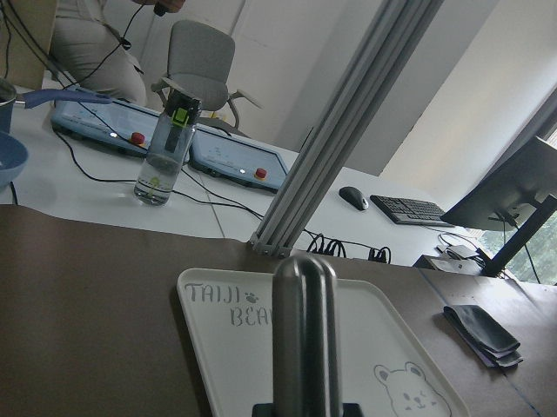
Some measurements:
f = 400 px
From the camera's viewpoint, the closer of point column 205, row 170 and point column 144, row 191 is point column 144, row 191.
